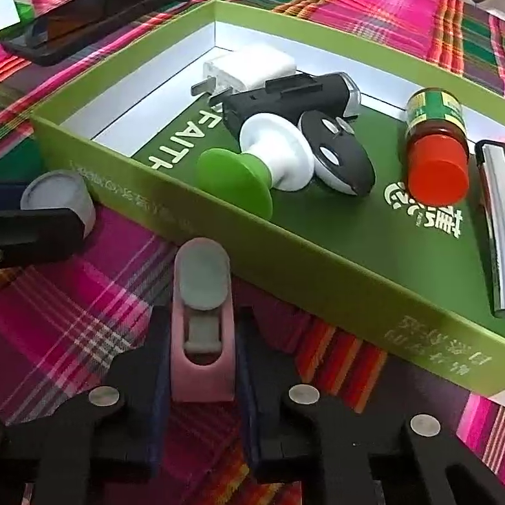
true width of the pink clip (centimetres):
1.7
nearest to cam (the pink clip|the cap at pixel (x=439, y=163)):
pink clip
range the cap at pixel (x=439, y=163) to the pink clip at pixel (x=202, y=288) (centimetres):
10.5
